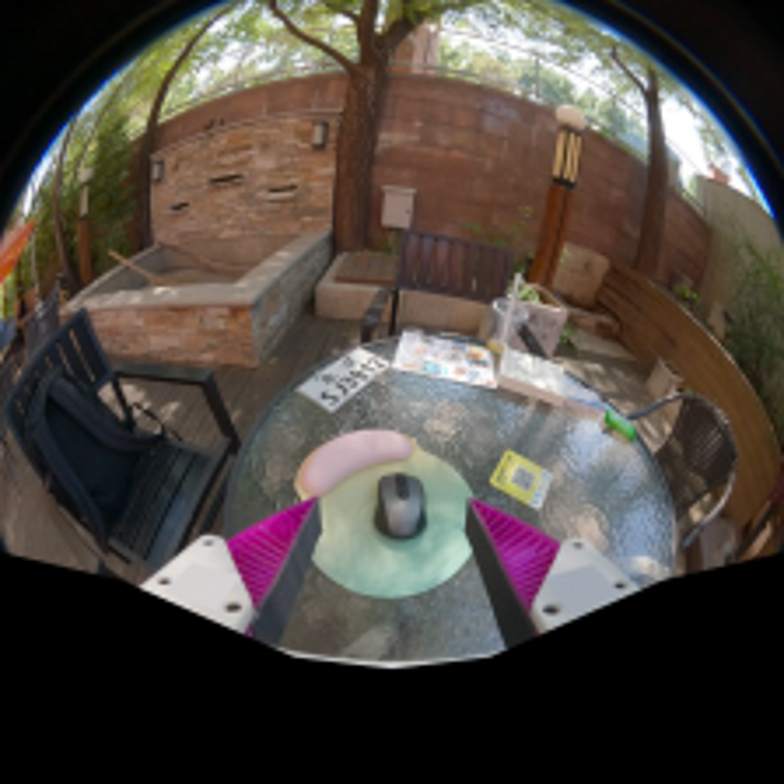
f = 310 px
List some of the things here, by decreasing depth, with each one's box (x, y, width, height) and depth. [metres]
1. white box: [382, 186, 34, 42]; 2.755 m
2. wooden lamp post: [528, 105, 56, 182]; 1.684 m
3. black metal chair: [360, 231, 154, 112]; 1.190 m
4. white box: [497, 346, 73, 60]; 0.593 m
5. white paper with letters: [298, 346, 90, 67]; 0.541 m
6. green bottle: [606, 410, 31, 31]; 0.527 m
7. yellow card: [490, 452, 63, 56]; 0.429 m
8. gray computer mouse: [374, 472, 53, 67]; 0.337 m
9. green mouse pad: [312, 448, 160, 150]; 0.316 m

